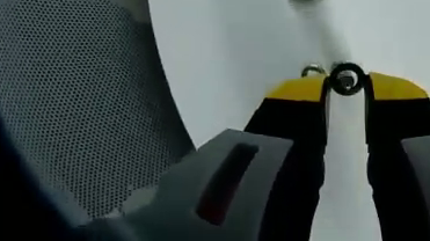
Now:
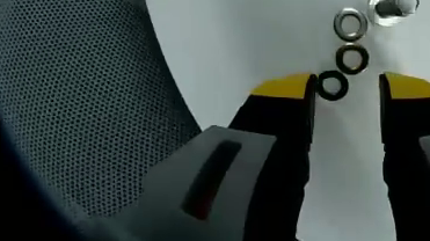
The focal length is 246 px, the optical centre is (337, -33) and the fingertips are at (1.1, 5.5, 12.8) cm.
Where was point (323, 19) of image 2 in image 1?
[297, 70]
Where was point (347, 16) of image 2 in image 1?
[314, 71]
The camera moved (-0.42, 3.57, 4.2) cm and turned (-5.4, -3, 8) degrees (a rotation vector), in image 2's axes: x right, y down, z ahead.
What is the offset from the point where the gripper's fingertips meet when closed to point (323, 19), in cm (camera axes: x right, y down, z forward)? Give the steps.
In image 1: (297, 70)
Lens distortion: too large to triangulate
Estimated depth ≈ 14.1 cm
Right of the camera = (x - centre x) × depth / focal length = (323 - 337) × 14.1 / 246 = -0.8 cm
Down from the camera = (y - centre y) × depth / focal length = (19 - (-33)) × 14.1 / 246 = 3.0 cm
From the fingertips = (right, down, depth) - fingertips = (-0.8, 3.0, 14.1) - (1.1, 5.5, 12.8) = (-1.9, -2.5, 1.3) cm
Would the fingertips close on that exact spot? no
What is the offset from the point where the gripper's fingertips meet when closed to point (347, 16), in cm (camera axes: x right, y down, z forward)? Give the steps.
In image 1: (314, 71)
Lens distortion: too large to triangulate
Estimated depth ≈ 14.0 cm
Right of the camera = (x - centre x) × depth / focal length = (347 - 337) × 14.0 / 246 = 0.6 cm
Down from the camera = (y - centre y) × depth / focal length = (16 - (-33)) × 14.0 / 246 = 2.8 cm
From the fingertips = (right, down, depth) - fingertips = (0.6, 2.8, 14.0) - (1.1, 5.5, 12.8) = (-0.5, -2.7, 1.2) cm
Would the fingertips close on that exact spot? no
